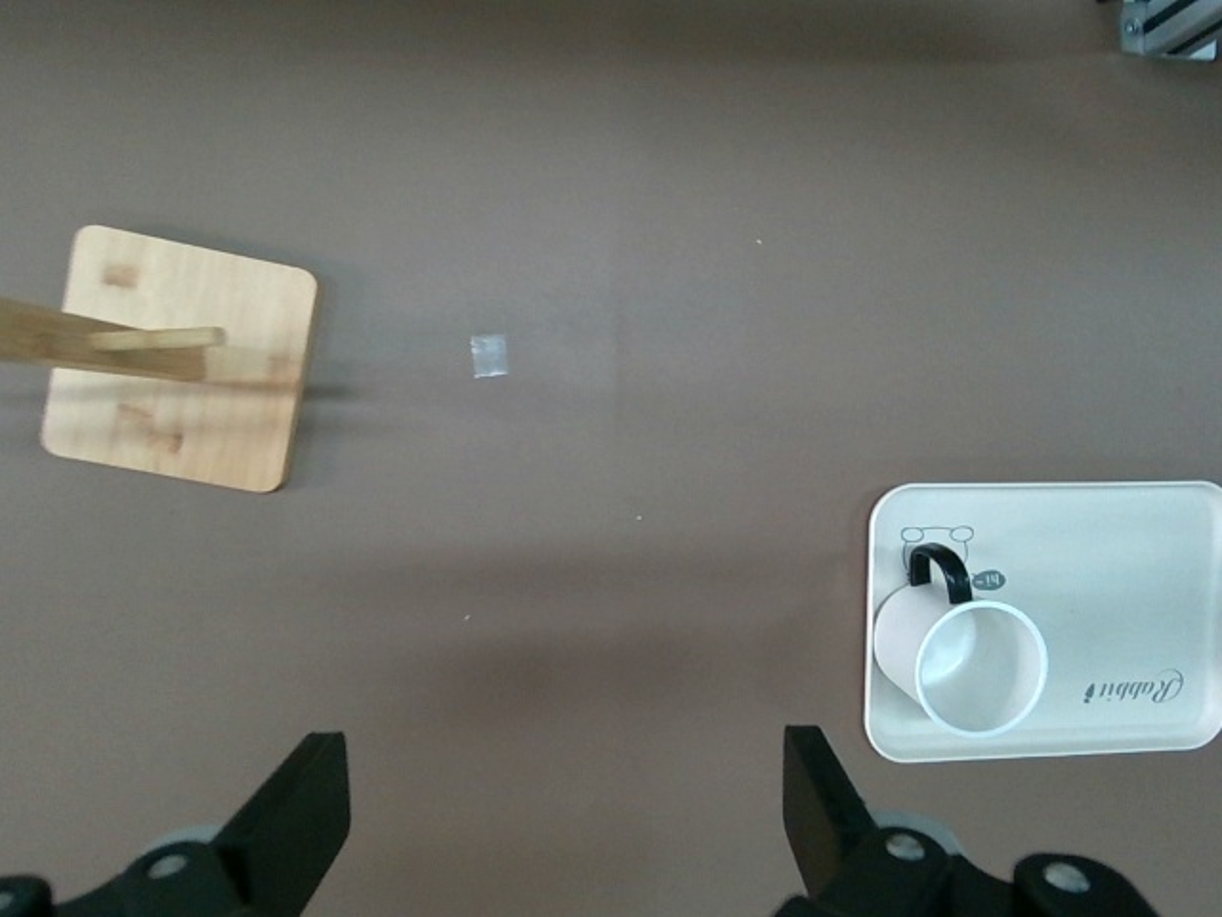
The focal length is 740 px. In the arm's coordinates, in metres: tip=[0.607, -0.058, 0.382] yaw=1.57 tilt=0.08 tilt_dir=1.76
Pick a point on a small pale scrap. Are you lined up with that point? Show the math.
Small pale scrap: at (489, 358)
Spot straight below the gripper: (562, 514)
Gap right in the image ≈ -0.049 m
Gap up in the image ≈ 0.115 m
Image right, in the arm's axes = (cos(yaw), sin(yaw)) = (cos(1.57), sin(1.57)) = (0.001, 1.000)
Image up, in the arm's axes = (-sin(yaw), cos(yaw)) = (-1.000, 0.001)
Move = gap right × image right + gap up × image up = -0.049 × (0.001, 1.000) + 0.115 × (-1.000, 0.001) = (-0.115, -0.049) m
Goal = tip + move = (0.607, -0.058) + (-0.115, -0.049) = (0.492, -0.107) m
Length of the move = √((-0.115)² + (-0.049)²) = 0.125 m
Lined up (within 0.02 m)? 0.125 ≥ 0.02, so no
